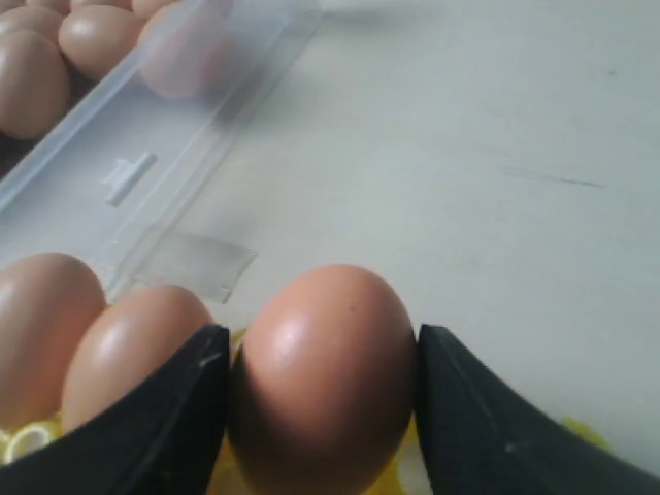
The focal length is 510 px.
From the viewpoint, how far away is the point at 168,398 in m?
0.083

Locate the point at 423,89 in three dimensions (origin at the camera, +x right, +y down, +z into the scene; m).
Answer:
(0.051, -0.074, 0.274)

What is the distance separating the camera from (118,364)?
0.136 m

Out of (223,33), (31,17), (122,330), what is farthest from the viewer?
(31,17)

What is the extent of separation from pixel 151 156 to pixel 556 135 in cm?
18.7

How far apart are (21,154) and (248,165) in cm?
13.8

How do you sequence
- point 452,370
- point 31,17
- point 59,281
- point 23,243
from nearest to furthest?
1. point 452,370
2. point 59,281
3. point 23,243
4. point 31,17

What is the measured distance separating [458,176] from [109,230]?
0.529 feet

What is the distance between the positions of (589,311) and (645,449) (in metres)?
0.048

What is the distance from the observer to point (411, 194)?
9.30 inches

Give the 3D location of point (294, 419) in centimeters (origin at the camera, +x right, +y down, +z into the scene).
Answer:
(-0.6, 3.6, 9.5)

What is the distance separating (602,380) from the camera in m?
0.177

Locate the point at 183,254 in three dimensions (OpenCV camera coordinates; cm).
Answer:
(-6.9, 1.3, 24.0)

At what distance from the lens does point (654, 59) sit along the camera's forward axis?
0.257 metres

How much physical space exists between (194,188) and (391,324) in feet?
0.598

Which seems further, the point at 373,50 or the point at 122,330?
the point at 373,50

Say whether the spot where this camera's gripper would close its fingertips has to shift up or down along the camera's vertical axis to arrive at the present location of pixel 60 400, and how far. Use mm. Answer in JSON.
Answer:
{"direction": "down", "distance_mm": 22}

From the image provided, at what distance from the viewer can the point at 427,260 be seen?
0.215 metres

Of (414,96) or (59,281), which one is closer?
(59,281)

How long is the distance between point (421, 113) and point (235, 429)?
0.201 meters

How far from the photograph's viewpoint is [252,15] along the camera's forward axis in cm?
27.4

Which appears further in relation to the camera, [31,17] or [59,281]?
[31,17]

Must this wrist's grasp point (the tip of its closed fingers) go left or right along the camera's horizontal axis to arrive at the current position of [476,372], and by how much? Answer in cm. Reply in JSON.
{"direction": "right", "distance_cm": 2.8}

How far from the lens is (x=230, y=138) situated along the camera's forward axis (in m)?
0.279

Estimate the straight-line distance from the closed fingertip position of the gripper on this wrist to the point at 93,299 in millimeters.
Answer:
92

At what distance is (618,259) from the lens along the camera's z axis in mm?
201

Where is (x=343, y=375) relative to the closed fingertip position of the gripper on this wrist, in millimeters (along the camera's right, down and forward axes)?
(3, -4, -24)
